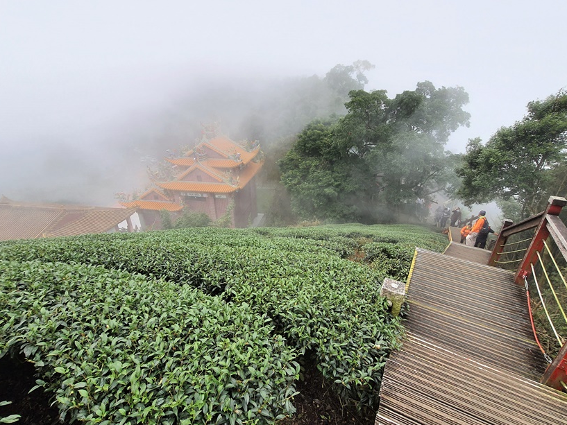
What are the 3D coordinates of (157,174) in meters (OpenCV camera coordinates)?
(-10.32, -3.14, 21.25)

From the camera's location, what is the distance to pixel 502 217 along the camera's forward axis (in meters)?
17.6

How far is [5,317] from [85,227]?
65.6ft

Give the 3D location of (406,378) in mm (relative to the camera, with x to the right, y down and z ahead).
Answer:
(1120, 1510, 2344)

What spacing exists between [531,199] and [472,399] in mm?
11086

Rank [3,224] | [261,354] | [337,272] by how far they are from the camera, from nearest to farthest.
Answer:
[261,354]
[337,272]
[3,224]

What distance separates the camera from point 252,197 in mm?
24873

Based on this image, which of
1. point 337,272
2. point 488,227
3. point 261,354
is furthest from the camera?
point 488,227

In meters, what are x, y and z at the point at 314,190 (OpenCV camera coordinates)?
(2.00, -1.44, 16.82)

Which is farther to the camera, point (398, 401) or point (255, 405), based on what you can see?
point (398, 401)

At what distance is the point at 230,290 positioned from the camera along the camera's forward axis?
3017 mm

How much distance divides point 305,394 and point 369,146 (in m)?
15.9

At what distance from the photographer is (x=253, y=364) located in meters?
1.96

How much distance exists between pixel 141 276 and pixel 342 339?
245 cm

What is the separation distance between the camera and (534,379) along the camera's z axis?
8.47 ft

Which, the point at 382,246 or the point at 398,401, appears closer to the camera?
the point at 398,401

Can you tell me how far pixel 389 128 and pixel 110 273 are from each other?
15556mm

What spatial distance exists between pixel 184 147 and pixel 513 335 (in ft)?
85.4

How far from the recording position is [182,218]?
18050 mm

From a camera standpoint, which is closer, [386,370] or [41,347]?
[41,347]

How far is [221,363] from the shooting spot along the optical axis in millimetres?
1867

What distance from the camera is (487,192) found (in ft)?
35.2

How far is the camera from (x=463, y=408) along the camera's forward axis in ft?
6.98
